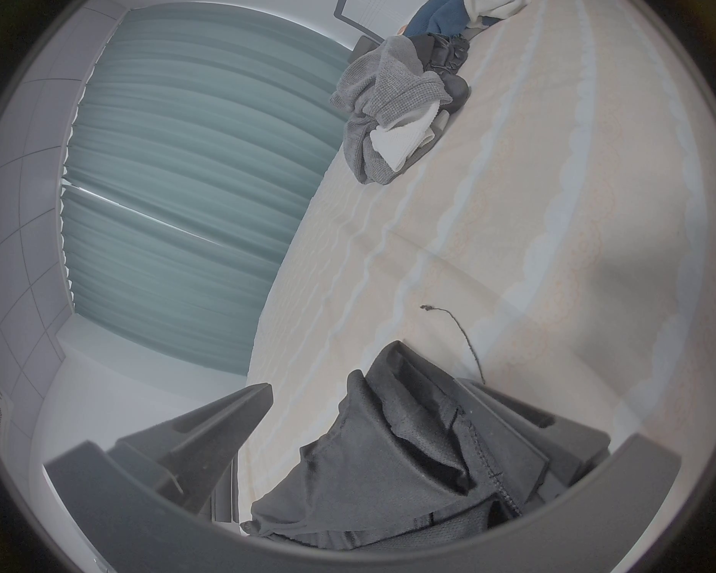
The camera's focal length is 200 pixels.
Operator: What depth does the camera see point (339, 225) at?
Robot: 1.2 ft
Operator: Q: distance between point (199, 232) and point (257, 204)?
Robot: 1.8 ft
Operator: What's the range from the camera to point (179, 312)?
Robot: 5.0 ft
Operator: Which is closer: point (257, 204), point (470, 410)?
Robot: Point (470, 410)
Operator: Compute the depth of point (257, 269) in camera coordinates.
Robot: 5.0 ft
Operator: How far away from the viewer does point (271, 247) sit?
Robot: 4.8 ft
